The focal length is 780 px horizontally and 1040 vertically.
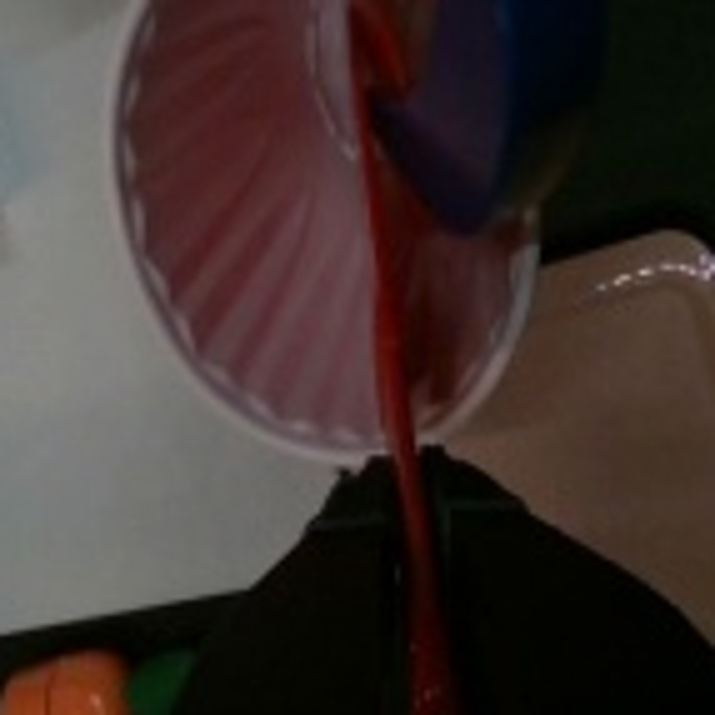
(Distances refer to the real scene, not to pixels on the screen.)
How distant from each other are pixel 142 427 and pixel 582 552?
31.5cm

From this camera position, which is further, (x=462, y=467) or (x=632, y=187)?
(x=632, y=187)

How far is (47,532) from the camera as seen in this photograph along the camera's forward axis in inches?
16.65

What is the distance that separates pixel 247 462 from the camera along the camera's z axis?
37.6cm

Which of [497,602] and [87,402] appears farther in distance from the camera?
[87,402]

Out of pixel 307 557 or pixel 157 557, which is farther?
pixel 157 557

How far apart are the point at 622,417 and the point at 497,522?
23.5 centimetres

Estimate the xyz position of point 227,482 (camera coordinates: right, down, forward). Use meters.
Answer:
(-0.064, 0.046, 0.383)

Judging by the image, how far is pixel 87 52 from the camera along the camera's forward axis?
1.060ft

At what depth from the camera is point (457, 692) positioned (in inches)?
4.46

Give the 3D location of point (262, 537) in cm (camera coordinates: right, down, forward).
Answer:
(-4.7, 6.8, 39.0)

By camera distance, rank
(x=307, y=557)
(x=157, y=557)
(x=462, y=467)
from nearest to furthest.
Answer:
(x=307, y=557)
(x=462, y=467)
(x=157, y=557)

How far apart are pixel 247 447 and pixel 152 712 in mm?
141

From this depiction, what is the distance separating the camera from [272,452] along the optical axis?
37.2 centimetres

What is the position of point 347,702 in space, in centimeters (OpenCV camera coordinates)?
(-0.1, 2.5, 7.5)

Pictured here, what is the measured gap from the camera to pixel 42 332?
0.377 m

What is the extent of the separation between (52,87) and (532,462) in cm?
23.7

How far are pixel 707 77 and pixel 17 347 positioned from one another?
0.317 meters

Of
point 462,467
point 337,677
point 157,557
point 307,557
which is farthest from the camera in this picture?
point 157,557

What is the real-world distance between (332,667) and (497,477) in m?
0.276

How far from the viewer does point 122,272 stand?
35.6 centimetres

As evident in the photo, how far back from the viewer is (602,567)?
0.094 metres

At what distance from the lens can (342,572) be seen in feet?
0.318
